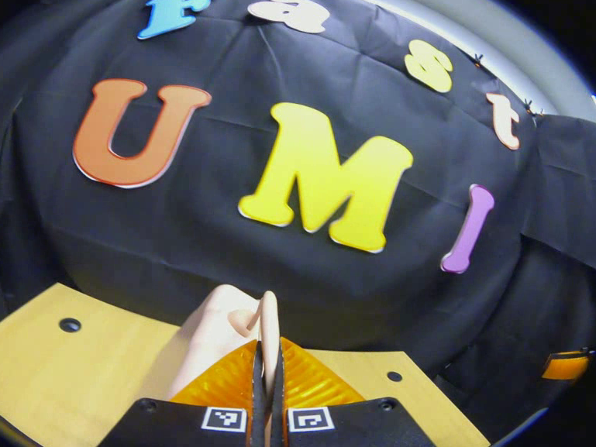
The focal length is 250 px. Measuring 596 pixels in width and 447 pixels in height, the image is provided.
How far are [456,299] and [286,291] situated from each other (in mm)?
590

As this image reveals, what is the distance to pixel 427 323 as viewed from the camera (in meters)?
0.64

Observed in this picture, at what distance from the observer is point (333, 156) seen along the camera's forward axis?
18.78 inches

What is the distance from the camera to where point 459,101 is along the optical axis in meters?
0.55

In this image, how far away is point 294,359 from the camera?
0.11 meters

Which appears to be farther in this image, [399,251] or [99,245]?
[399,251]

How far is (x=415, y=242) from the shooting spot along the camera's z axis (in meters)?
0.57

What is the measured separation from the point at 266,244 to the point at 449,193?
505 millimetres

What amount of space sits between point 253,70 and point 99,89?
35.4 centimetres

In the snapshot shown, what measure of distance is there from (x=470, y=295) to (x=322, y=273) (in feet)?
1.96

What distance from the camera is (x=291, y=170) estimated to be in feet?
1.51

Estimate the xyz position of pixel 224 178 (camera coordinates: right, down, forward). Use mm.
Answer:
(-135, -96, 435)

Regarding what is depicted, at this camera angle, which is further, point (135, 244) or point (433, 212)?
point (433, 212)

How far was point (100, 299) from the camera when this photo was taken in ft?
1.34

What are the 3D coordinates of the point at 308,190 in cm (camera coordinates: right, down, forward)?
(2.2, -7.4, 47.6)

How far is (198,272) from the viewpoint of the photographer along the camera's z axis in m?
0.45

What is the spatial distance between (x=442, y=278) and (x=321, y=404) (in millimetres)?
697

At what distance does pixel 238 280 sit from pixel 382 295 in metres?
0.36

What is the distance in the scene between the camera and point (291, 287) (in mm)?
506

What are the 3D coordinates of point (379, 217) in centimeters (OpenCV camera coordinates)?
(18.1, -1.7, 52.4)
